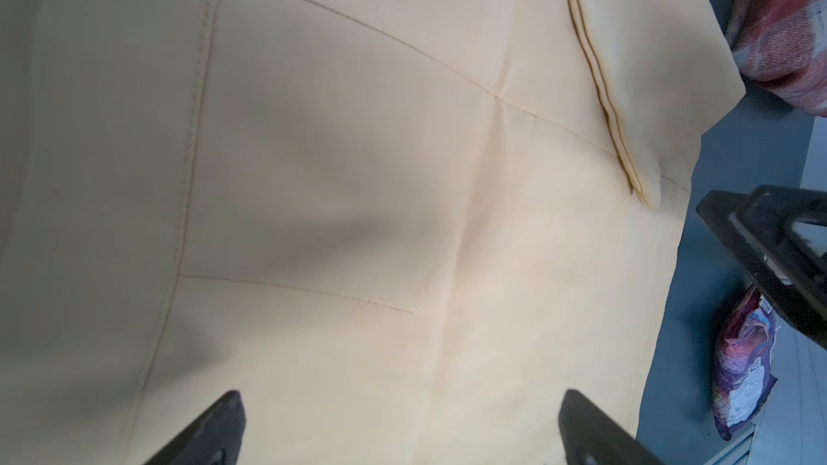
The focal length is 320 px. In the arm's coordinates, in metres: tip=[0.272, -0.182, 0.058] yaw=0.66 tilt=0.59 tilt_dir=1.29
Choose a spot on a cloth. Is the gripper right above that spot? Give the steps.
Cloth: pixel (304, 198)
Spot straight below the gripper: (341, 343)
Offset right in the picture ≈ -0.013 m
Offset up in the picture ≈ 0.058 m
Picture right, in the arm's axes = (cos(yaw), sin(yaw)) = (cos(0.66), sin(0.66)) = (0.790, 0.613)
Picture up, in the arm's axes = (-sin(yaw), cos(yaw)) = (-0.613, 0.790)
Move = offset right × picture right + offset up × picture up = -0.013 × (0.790, 0.613) + 0.058 × (-0.613, 0.790) = (-0.046, 0.038) m
Goal = tip + move = (0.272, -0.182) + (-0.046, 0.038) = (0.226, -0.144) m
Length of the move = √((-0.046)² + 0.038²) = 0.060 m
Lined up (within 0.02 m)? 0.060 ≥ 0.02, so no
